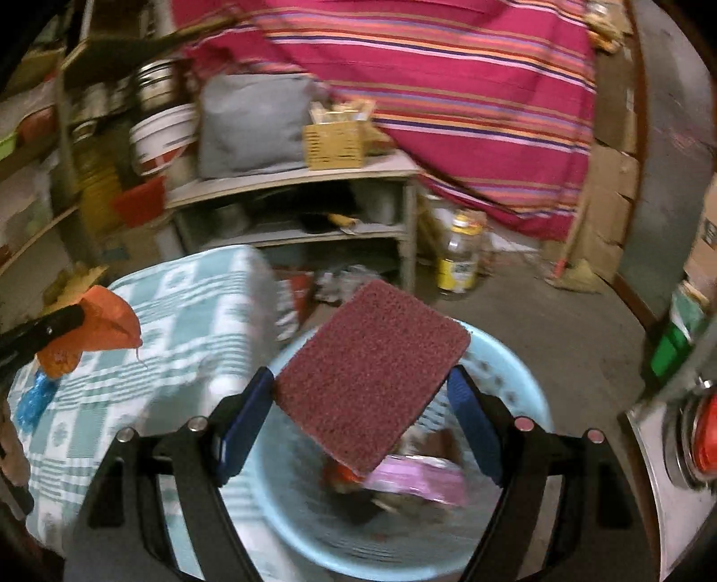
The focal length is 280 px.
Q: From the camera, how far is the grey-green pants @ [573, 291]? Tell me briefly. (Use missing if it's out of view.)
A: missing
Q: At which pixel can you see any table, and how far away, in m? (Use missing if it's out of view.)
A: [179, 314], 0.34 meters
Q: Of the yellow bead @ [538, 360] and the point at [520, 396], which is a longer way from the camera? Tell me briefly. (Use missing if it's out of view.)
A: missing
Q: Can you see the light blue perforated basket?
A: yes
